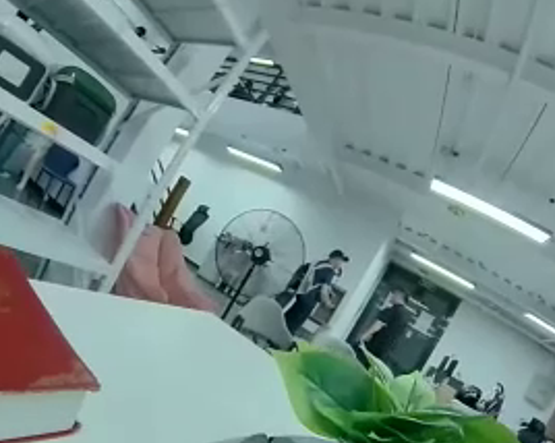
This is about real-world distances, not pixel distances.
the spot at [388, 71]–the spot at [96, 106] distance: 2.29 metres
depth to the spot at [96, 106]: 1.12 metres
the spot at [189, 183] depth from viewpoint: 4.66 metres
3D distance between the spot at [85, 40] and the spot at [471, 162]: 3.17 metres
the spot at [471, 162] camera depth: 2.85 metres
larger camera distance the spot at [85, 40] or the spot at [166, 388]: the spot at [85, 40]
